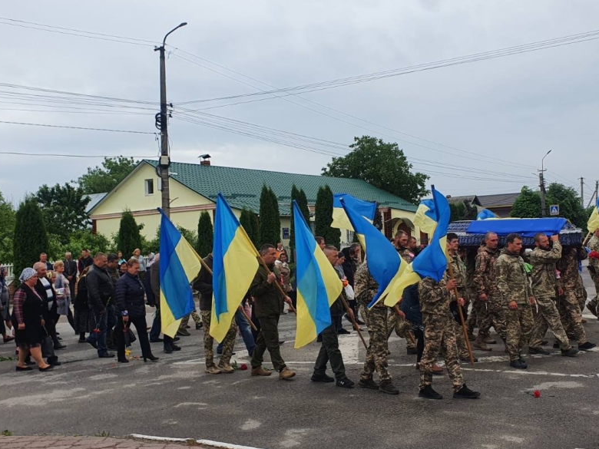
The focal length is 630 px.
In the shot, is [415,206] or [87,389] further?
[415,206]

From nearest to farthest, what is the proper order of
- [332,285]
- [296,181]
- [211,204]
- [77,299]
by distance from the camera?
[332,285] < [77,299] < [211,204] < [296,181]

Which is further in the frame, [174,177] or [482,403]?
[174,177]

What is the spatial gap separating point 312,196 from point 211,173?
24.9 feet

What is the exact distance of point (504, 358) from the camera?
9.30 meters

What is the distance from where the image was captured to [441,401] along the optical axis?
707 centimetres

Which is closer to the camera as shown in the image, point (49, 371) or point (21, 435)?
point (21, 435)

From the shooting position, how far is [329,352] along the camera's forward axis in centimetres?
818

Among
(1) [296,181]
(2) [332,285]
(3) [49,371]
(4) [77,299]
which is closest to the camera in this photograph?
(2) [332,285]

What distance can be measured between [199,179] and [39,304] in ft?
108

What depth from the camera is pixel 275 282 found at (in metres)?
8.56

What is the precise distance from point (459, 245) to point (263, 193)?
21805 mm

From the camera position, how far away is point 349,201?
31.1 feet

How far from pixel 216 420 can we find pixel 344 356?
365 cm

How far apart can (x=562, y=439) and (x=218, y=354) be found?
6751 mm

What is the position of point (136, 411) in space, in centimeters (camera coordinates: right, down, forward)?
(-187, 217, 752)

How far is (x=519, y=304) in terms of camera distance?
347 inches

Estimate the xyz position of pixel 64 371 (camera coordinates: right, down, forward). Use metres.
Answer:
(-3.75, 2.35, 10.53)

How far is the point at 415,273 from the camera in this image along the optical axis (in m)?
7.42

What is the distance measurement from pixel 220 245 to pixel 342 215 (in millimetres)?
3727

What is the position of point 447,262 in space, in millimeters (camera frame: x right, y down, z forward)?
(1812, 471, 7660)

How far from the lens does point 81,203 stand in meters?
71.0

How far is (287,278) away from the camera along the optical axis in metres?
11.2
